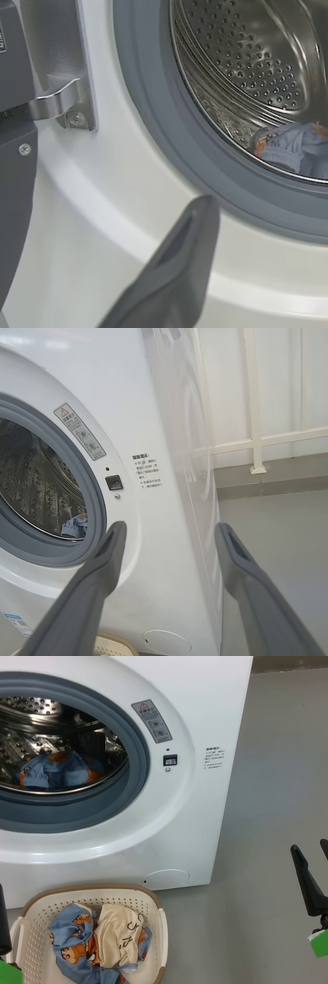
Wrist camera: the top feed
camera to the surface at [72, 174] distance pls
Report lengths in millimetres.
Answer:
348 mm
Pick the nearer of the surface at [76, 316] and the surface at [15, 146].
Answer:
The surface at [15, 146]
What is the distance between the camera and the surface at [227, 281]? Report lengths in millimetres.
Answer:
361 mm
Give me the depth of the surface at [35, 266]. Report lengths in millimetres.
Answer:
407 mm
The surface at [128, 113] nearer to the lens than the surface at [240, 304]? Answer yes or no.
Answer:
Yes
